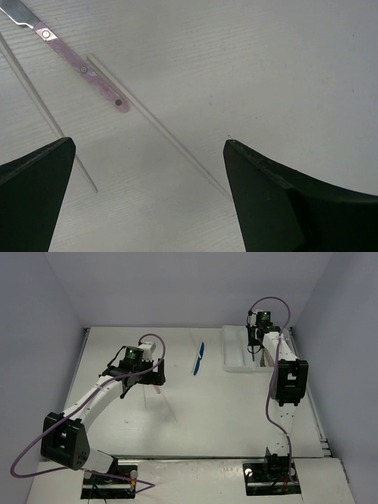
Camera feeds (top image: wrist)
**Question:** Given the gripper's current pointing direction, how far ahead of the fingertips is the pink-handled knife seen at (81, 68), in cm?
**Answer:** Approximately 11.4 cm.

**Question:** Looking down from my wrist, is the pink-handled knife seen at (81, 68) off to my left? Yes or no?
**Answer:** Yes.

